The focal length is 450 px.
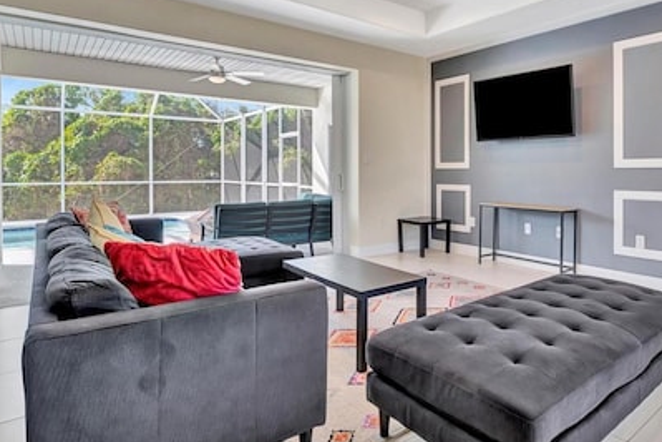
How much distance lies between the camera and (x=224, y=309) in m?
1.69

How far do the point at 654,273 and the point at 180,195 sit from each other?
880 cm

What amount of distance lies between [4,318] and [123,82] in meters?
4.60

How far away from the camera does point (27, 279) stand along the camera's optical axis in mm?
5257

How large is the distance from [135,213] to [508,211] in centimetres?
769

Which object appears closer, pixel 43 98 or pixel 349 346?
pixel 349 346

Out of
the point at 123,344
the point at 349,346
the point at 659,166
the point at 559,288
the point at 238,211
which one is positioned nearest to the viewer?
the point at 123,344

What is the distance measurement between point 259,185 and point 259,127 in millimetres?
1244

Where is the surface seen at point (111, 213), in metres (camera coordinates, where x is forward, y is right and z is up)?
(3.62, -1.54, 0.08)

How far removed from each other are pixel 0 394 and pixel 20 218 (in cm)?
749

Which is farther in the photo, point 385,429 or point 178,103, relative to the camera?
point 178,103

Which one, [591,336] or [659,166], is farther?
[659,166]

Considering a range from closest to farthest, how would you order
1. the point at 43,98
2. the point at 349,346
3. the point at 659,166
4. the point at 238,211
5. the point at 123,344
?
the point at 123,344 < the point at 349,346 < the point at 659,166 < the point at 238,211 < the point at 43,98

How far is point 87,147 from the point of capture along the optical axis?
32.0 feet

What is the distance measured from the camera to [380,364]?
190 centimetres

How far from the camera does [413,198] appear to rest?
6.15 m

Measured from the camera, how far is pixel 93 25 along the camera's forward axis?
3.98m

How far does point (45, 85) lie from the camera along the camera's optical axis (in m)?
8.85

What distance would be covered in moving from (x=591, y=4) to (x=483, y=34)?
4.25 ft

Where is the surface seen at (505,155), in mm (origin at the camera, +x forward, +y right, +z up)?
(5113, 2105, 786)

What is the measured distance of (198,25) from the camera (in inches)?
171

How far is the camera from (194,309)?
65.2 inches

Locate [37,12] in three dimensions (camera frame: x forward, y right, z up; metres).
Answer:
(3.73, -2.19, 1.61)
